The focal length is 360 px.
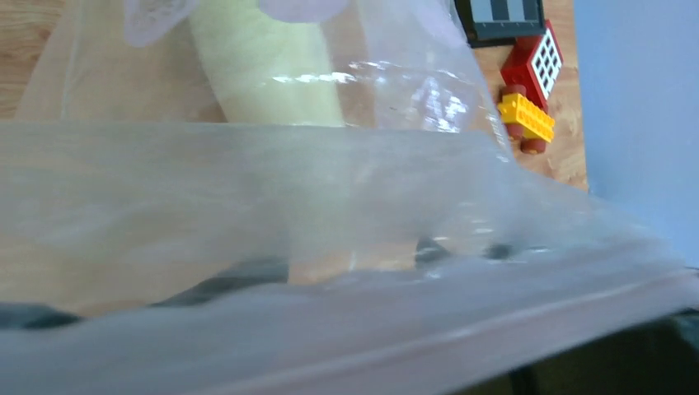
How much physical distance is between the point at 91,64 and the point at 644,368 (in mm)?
223

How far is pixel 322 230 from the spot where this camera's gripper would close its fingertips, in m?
0.103

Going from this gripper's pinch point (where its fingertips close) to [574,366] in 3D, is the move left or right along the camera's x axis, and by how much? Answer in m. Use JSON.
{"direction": "right", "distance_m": 0.033}

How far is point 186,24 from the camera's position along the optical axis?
19.7cm

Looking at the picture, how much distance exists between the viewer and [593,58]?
0.632m

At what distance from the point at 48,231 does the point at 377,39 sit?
0.248 m

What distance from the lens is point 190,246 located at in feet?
0.652

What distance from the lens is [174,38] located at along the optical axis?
0.193 meters

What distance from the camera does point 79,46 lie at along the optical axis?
0.549 feet

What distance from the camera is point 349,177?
260mm

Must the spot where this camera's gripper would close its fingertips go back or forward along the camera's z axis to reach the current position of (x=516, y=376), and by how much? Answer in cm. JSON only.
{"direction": "back", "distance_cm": 8.7}

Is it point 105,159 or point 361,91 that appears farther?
point 361,91

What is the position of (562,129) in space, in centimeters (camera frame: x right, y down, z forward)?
(32.1, -11.1, 55.0)

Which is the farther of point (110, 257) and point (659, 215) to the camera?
point (659, 215)

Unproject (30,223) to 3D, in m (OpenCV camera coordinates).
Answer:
(-0.145, 0.010, 0.157)

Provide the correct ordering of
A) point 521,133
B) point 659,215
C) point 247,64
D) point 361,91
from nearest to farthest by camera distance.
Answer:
point 247,64, point 361,91, point 521,133, point 659,215

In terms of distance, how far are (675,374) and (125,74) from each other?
0.729 feet

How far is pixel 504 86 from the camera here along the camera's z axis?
0.428 meters

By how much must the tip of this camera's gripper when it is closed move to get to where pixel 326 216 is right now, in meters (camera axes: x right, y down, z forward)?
(-0.019, -0.007, 0.102)

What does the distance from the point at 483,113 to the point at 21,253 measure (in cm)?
38.6

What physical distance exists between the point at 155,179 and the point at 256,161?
0.189 ft

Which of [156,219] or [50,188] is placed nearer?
[50,188]

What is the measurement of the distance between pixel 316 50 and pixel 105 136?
0.141 m

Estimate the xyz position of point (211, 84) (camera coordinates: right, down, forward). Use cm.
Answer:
(-8.3, -6.7, 20.4)

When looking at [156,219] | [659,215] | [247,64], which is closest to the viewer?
[156,219]

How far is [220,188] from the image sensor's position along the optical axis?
20.9cm

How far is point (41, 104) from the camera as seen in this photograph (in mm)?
159
